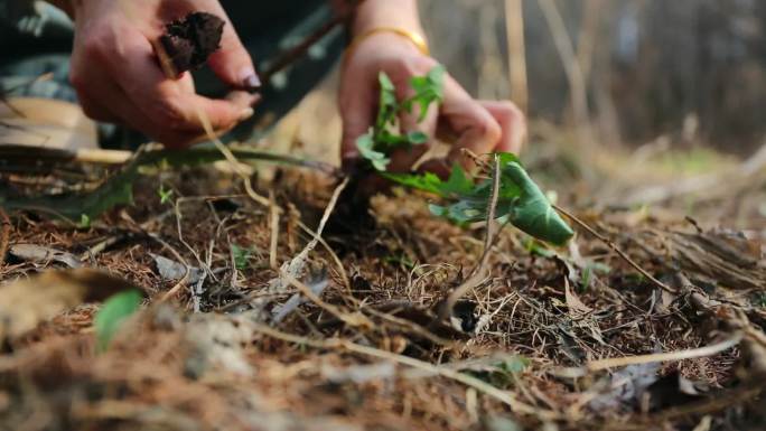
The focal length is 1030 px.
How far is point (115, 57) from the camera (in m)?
0.637
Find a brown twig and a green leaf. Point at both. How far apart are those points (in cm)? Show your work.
Brown twig: at (486, 249), depth ≈ 52.6 cm
Green leaf: at (508, 203), depth ≈ 60.4 cm
Offset across the image ≈ 3.2 cm
Depth offset = 60.4 - 52.6 = 7.8 cm
Straight-line distance = sqrt(offset across the image^2 + depth offset^2) = sqrt(3.2^2 + 7.8^2) = 8.4 cm
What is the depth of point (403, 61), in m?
0.782
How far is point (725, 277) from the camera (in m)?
0.694
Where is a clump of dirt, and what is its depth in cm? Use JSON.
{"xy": [192, 40], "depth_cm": 63.1}
